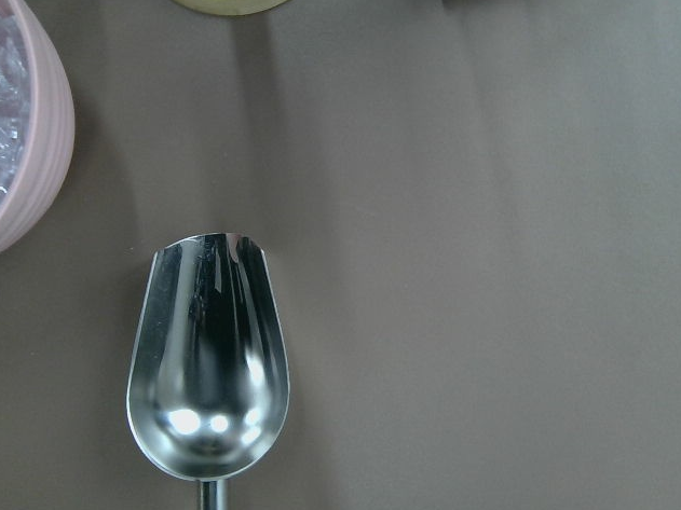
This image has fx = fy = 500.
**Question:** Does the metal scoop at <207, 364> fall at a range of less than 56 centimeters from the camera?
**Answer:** Yes

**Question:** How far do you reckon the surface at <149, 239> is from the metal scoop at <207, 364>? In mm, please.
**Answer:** 97 millimeters

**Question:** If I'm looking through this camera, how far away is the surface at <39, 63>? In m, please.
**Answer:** 0.245 meters

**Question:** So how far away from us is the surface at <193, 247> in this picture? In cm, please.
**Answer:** 32.2 centimeters

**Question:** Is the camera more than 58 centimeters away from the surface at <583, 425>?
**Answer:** No

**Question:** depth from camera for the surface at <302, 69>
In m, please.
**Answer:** 0.334 meters

